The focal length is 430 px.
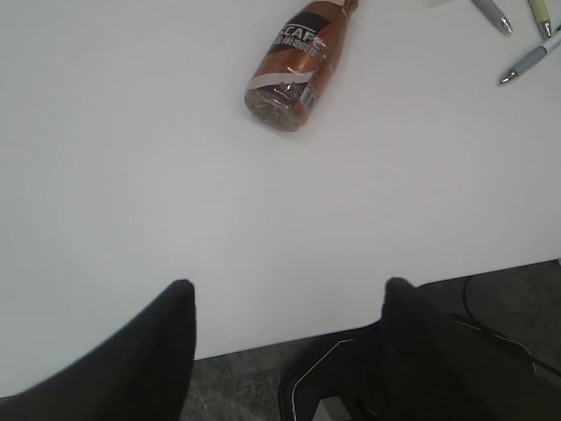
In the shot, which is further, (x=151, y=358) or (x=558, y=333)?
(x=558, y=333)

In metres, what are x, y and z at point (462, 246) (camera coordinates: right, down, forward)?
(0.157, 0.044, 0.376)

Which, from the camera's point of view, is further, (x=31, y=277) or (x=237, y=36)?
(x=237, y=36)

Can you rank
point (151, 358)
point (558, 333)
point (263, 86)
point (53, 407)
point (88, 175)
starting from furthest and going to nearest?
point (558, 333) > point (88, 175) > point (263, 86) > point (151, 358) > point (53, 407)

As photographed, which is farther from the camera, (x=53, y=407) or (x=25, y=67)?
(x=25, y=67)

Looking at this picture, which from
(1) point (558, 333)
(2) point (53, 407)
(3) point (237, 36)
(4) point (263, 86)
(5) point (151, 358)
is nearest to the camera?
(2) point (53, 407)

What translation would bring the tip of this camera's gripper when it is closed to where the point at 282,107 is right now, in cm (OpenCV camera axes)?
(-0.1, -10.3, 22.3)

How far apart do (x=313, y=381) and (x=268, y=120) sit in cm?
70.9

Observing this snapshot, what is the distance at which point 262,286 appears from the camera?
0.360 meters

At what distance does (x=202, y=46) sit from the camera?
40.8 cm

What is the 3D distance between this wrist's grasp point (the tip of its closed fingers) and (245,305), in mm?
245

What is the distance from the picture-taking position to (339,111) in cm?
39.9

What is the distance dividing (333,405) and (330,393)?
0.065 metres

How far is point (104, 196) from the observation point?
1.217 feet

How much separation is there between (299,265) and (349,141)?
12.1 cm

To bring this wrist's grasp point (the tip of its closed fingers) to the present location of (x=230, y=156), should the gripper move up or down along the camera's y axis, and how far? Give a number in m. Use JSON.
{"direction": "up", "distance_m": 0.067}

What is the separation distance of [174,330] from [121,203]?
29.5cm

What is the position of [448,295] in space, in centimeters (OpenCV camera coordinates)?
(41.9, 24.7, 108.6)

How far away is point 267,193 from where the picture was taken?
378 millimetres

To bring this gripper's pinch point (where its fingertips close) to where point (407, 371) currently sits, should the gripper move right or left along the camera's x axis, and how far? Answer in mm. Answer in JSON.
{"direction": "right", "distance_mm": 27}

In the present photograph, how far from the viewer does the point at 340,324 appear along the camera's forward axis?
35.6 centimetres

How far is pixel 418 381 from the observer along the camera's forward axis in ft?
0.306

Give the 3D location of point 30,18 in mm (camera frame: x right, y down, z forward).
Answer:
(-235, -166, 407)

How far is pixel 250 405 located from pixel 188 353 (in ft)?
3.329

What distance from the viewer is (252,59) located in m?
0.407

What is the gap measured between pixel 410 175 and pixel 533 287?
3.009 feet

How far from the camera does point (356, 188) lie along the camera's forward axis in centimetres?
38.3
